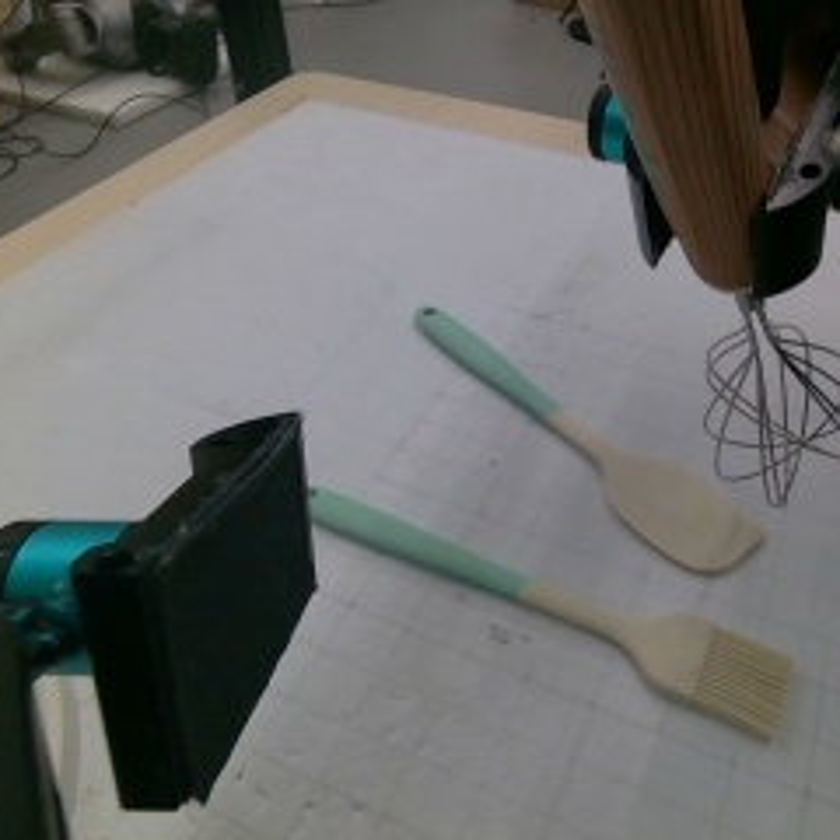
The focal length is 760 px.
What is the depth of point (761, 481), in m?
0.334
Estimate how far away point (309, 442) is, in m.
0.340
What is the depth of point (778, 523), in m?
0.317
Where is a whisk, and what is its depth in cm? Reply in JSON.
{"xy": [782, 411], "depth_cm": 36.6}
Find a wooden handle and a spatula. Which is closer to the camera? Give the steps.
Wooden handle: at (673, 43), depth ≈ 10.3 cm
Spatula: at (684, 516), depth ≈ 31.5 cm
Depths: 10.3 < 31.5
Closer to the camera: wooden handle
